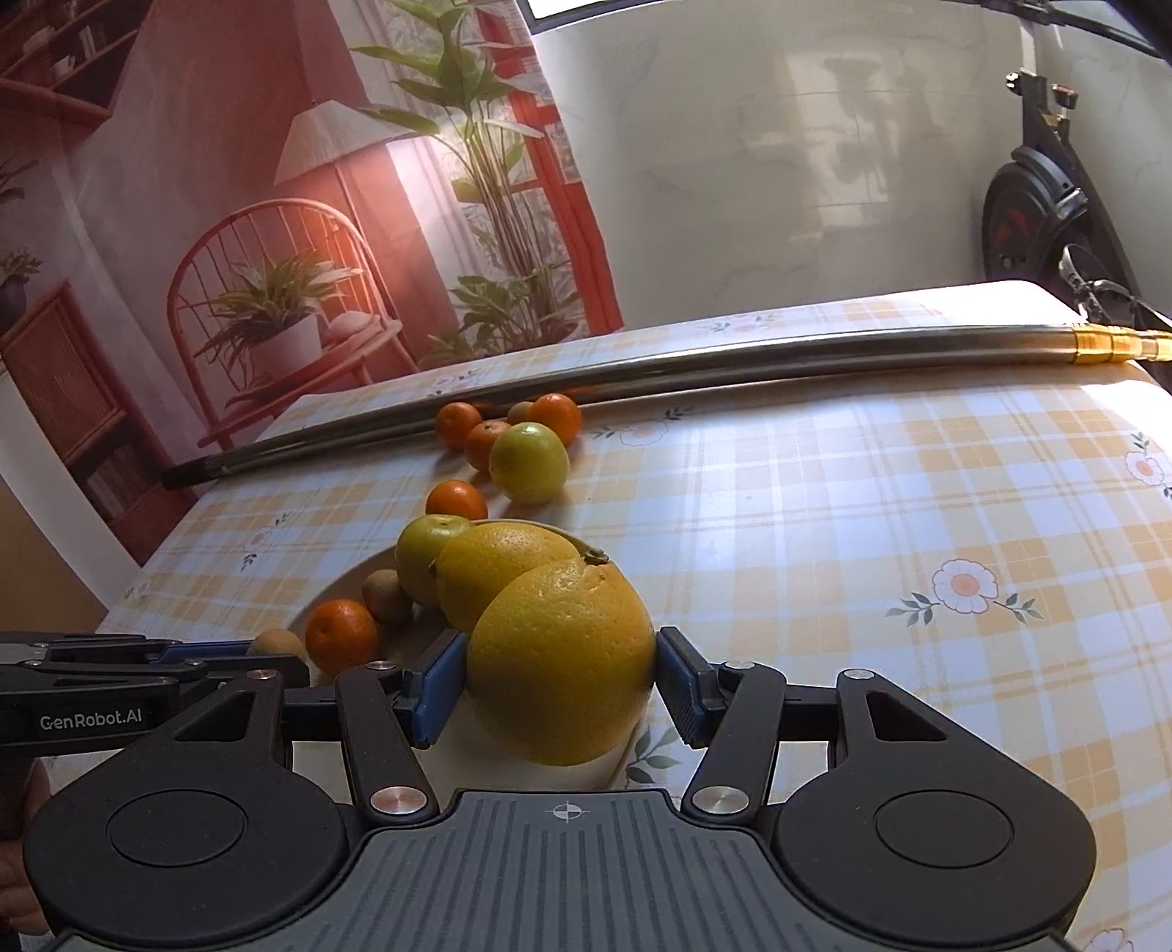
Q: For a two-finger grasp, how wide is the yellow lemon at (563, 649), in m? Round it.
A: 0.04 meters
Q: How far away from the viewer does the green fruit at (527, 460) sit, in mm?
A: 298 millimeters
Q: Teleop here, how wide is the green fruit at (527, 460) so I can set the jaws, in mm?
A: 45 millimeters
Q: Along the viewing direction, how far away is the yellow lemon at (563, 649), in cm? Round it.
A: 12 centimeters
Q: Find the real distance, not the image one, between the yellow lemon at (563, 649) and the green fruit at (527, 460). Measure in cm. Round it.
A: 19 centimeters
